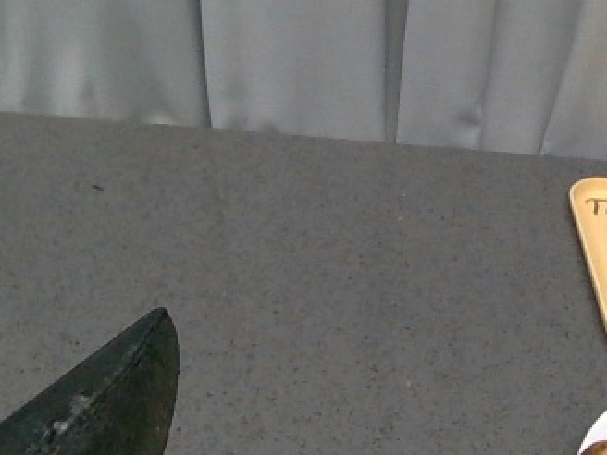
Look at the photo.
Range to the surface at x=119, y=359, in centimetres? 8.9 cm
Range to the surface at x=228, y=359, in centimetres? 48.9 cm
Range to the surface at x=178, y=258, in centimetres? 58.1 cm
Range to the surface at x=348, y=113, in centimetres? 71.4 cm
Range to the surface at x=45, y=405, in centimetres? 8.2 cm
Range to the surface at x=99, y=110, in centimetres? 77.1 cm
